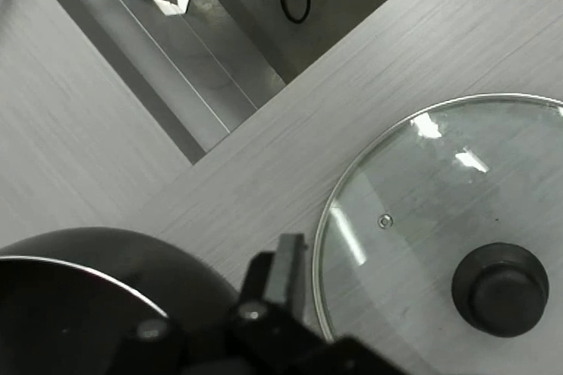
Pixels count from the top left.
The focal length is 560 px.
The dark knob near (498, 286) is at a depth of 13.1 inches.
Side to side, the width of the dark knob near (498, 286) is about 2.2 inches.
